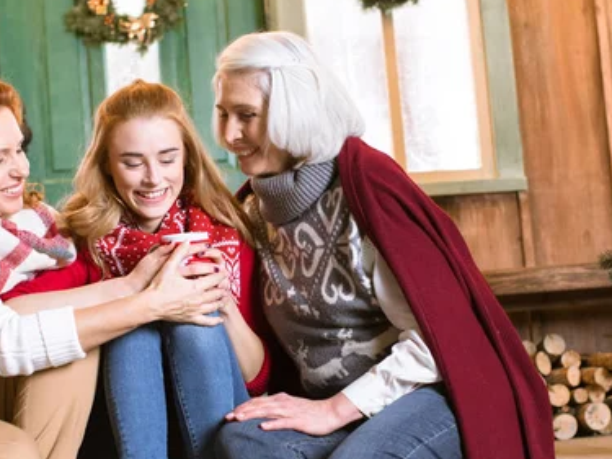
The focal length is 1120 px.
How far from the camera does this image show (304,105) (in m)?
2.20

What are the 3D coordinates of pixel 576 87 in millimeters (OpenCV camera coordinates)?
(1100, -576, 4546)

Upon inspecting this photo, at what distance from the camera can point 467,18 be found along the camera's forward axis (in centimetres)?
456

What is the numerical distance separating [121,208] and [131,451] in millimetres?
562

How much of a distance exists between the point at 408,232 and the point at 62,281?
763 mm

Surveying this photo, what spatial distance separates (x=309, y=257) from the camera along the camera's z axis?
2255mm

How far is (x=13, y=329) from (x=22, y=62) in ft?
8.34

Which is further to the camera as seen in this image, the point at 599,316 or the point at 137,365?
the point at 599,316

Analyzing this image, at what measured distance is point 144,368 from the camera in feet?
7.05

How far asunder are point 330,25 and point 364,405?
2.66 m

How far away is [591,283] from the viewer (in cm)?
393

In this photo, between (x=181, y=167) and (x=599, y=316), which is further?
(x=599, y=316)

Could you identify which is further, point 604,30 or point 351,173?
point 604,30

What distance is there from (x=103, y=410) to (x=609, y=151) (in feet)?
9.31

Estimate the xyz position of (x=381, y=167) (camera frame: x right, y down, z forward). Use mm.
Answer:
(145, -120, 2164)

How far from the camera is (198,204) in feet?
7.94

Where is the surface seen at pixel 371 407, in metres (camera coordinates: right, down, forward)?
(0.12, 0.34, 2.11)

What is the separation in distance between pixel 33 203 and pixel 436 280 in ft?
2.90

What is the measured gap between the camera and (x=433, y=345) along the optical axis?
203 centimetres

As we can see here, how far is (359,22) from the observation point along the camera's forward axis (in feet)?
14.8

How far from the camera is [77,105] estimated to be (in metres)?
4.39
